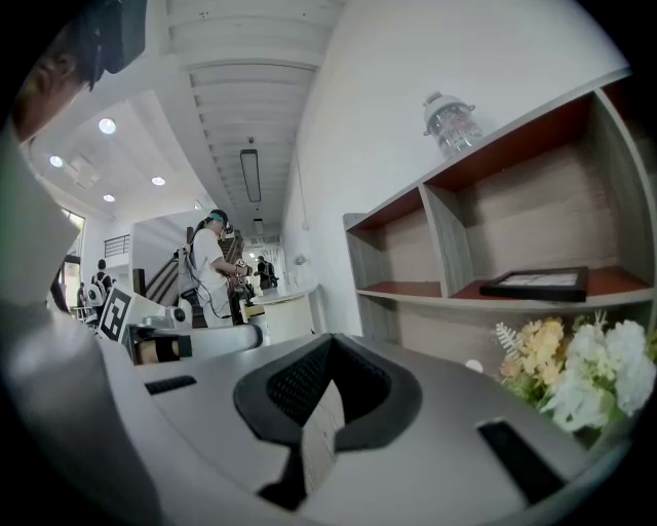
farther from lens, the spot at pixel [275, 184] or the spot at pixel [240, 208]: spot at pixel [240, 208]
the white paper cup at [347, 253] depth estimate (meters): Not in view.
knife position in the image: Not visible.
